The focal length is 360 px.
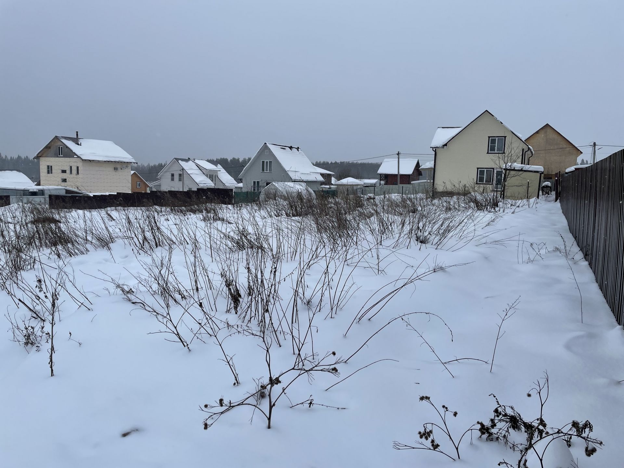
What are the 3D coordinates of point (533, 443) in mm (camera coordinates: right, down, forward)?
(901, 854, 1481)

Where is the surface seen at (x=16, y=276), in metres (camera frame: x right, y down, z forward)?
(-2.67, 0.39, 3.29)

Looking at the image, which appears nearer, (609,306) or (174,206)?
(609,306)

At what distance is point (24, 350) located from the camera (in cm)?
235

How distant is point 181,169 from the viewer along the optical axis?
4566 cm

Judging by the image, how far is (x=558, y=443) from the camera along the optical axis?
4.50 ft

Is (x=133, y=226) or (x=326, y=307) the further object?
(x=133, y=226)

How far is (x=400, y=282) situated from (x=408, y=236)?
1.68 metres

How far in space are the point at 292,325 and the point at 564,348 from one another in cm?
164

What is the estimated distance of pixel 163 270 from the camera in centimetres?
371

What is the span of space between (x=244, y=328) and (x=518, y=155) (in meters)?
25.3

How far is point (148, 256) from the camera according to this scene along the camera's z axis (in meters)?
4.55

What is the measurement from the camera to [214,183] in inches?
2023

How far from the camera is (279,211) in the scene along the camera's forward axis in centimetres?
755

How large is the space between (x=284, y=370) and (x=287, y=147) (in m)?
36.6

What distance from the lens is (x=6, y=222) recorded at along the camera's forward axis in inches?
219

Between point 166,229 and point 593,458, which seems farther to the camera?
point 166,229

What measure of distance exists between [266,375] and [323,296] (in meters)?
1.10

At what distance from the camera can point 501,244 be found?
4.70m

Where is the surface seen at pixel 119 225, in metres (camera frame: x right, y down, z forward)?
(-3.51, -0.16, 6.62)

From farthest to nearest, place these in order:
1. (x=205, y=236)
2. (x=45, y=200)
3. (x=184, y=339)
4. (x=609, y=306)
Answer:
1. (x=45, y=200)
2. (x=205, y=236)
3. (x=609, y=306)
4. (x=184, y=339)

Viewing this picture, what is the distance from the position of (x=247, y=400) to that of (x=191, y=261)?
256cm

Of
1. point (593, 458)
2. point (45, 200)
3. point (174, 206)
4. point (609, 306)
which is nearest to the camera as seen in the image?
point (593, 458)
